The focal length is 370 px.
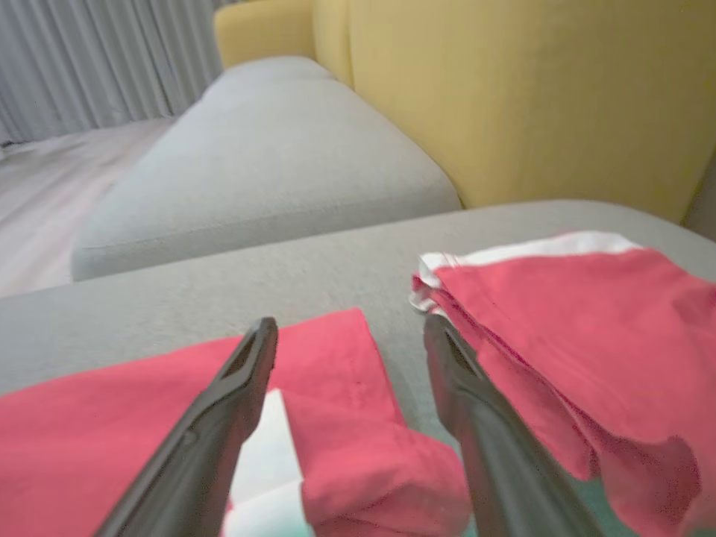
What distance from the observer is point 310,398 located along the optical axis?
0.14 m

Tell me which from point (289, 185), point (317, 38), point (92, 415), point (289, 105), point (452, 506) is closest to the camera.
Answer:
point (452, 506)

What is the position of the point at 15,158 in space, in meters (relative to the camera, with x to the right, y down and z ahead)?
(-2.461, -0.798, 2.536)

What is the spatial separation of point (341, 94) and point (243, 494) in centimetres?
107.9

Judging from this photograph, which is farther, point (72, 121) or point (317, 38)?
point (72, 121)

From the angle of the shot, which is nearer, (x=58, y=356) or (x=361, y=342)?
(x=361, y=342)

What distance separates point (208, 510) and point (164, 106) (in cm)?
372.6

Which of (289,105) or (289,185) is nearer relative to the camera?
(289,185)

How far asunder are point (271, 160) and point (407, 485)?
1.738 feet

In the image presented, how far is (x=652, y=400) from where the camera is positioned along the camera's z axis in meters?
0.11

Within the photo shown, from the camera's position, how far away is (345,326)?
0.589 feet

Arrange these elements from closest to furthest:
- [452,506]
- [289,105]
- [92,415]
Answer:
[452,506]
[92,415]
[289,105]

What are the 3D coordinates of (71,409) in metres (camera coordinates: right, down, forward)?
(-0.126, 0.062, 0.150)

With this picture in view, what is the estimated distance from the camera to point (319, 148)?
59.1 centimetres

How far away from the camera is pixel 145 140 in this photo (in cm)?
245.1

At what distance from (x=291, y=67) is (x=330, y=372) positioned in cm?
189.1

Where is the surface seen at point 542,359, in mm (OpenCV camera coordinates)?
(64, 31, 127)

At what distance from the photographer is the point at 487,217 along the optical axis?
1.156 ft

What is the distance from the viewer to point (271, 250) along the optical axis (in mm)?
326

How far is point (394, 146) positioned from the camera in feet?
2.00

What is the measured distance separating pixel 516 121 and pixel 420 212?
153mm

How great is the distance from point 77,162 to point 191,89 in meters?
1.27

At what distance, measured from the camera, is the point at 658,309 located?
16.2 cm
